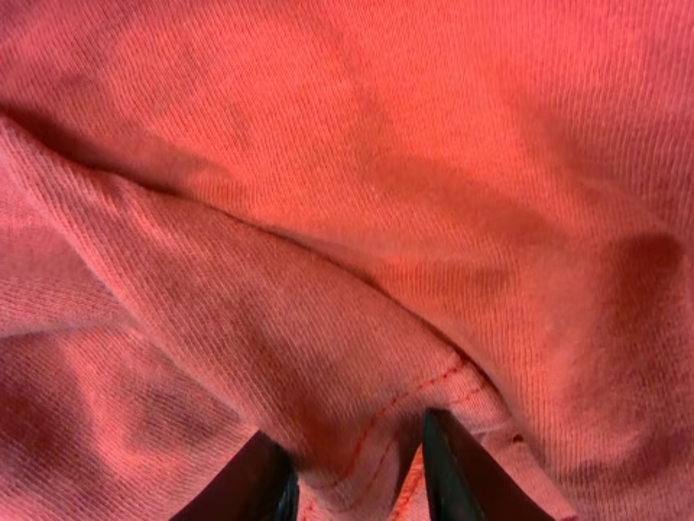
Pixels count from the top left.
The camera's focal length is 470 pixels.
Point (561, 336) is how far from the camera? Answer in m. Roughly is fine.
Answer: Approx. 0.09 m
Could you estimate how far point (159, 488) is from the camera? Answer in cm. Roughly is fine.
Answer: Approx. 10 cm
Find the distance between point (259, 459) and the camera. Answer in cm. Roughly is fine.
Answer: Approx. 7 cm
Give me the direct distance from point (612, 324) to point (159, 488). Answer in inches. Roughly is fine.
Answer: Approx. 4 in
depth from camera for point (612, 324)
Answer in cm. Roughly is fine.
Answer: Approx. 8 cm
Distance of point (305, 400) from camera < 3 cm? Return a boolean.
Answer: False
